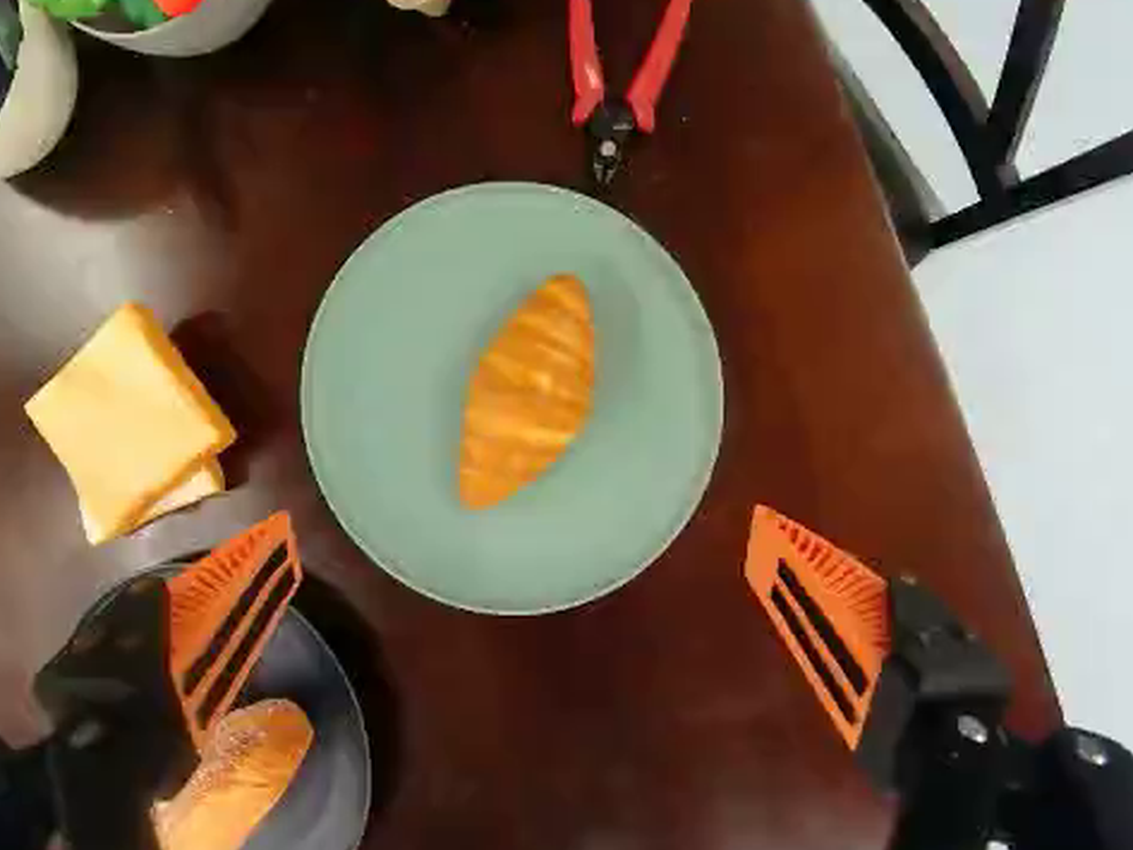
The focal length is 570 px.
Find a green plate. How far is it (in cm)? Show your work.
Pixel: (391, 506)
Edge pixels: (512, 183), (512, 614)
Size in the image = 614 - 183 = 431 px
Physical size ≈ 25.6 cm
Depth = focal length · physical size / size in the image = 570 · 25.6 / 431 = 33.9 cm
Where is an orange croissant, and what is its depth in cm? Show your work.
Pixel: (528, 391)
Edge pixels: (521, 486), (536, 290)
Size in the image = √((536 - 521)² + (486 - 290)²) = 197 px
Physical size ≈ 11.0 cm
Depth = focal length · physical size / size in the image = 570 · 11.0 / 197 = 31.8 cm
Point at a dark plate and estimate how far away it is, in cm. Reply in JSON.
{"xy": [338, 829], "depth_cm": 38.4}
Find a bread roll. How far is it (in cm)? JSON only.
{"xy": [240, 788], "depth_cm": 34.0}
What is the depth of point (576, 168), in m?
0.341
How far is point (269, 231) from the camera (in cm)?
38.3
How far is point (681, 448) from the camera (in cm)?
32.6
